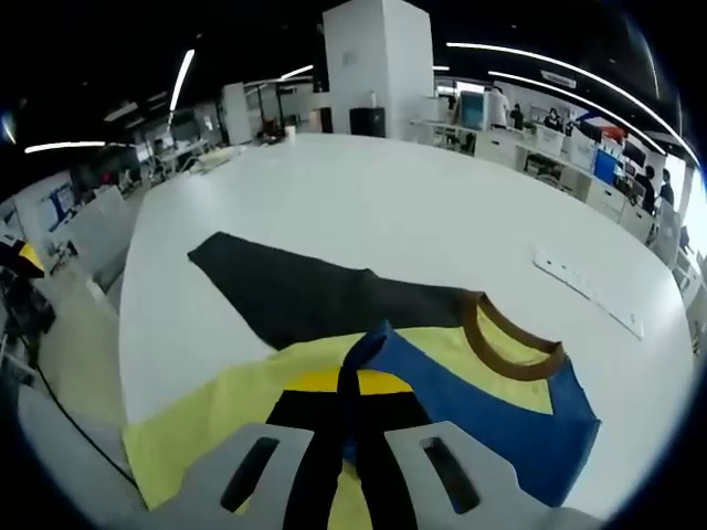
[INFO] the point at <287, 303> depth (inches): 10.6
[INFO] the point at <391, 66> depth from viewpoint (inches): 72.8
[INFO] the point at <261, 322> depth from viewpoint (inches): 9.8
